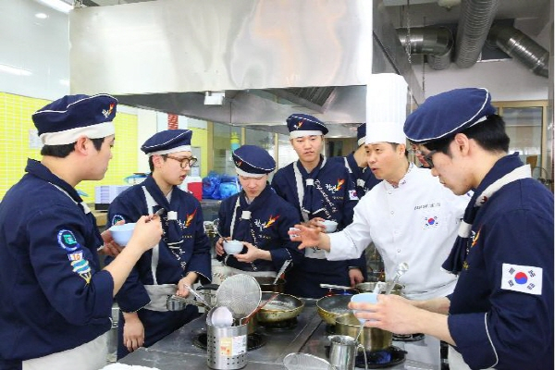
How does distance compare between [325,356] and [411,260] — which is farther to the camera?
[411,260]

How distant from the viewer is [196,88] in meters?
2.26

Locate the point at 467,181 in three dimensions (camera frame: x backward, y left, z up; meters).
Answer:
(-1.33, -0.55, 0.01)

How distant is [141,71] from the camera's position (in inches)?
92.5

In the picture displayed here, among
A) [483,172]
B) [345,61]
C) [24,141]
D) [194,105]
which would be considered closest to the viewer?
[483,172]

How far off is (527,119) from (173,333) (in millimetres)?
7887

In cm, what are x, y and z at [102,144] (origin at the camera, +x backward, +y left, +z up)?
(-160, 61, 14)

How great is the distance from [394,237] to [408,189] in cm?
24

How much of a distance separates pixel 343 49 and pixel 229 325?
1216 millimetres

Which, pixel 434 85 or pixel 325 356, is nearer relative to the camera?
pixel 325 356

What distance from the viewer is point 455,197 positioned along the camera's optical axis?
7.03ft

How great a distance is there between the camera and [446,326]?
1242 millimetres

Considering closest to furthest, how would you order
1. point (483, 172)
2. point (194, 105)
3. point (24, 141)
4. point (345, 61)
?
point (483, 172)
point (345, 61)
point (194, 105)
point (24, 141)

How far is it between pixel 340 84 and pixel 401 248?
826 millimetres

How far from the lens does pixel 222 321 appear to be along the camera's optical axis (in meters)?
1.57

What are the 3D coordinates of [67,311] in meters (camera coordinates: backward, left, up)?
(-1.34, 0.61, -0.37)

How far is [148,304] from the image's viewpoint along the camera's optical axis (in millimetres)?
2139

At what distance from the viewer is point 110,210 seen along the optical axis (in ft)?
7.26

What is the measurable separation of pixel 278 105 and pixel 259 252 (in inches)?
75.3

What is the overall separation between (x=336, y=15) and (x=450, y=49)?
500 centimetres

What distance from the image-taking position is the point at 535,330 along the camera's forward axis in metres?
1.09

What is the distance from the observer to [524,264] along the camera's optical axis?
1.08m

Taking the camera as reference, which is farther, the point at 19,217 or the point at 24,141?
the point at 24,141
